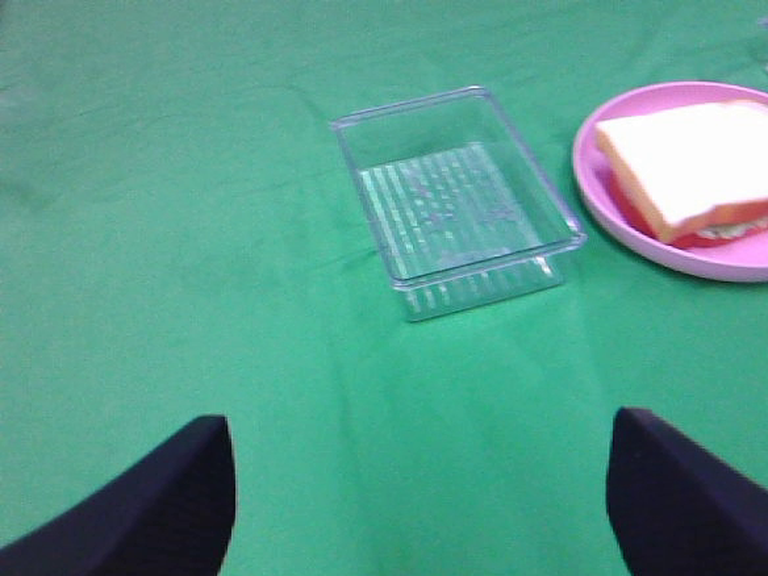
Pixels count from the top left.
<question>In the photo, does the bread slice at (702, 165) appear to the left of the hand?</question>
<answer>no</answer>
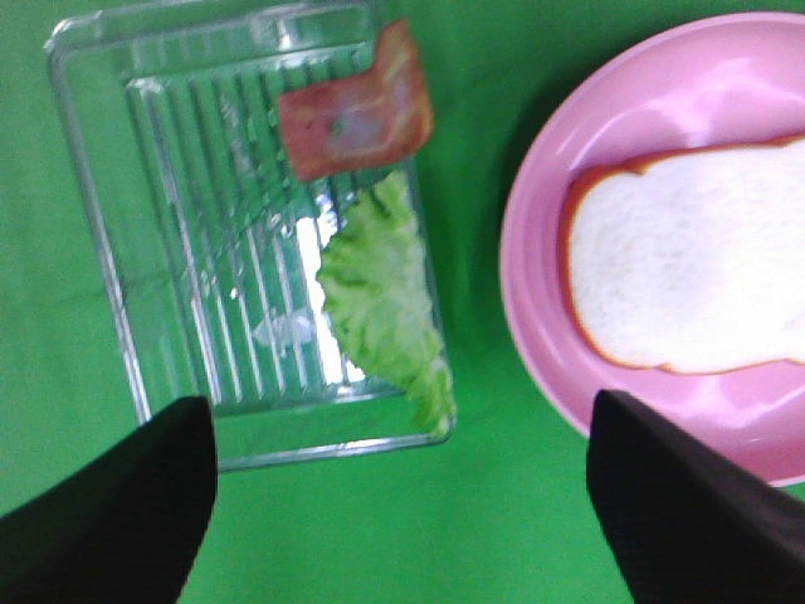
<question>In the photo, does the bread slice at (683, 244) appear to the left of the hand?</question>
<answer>no</answer>
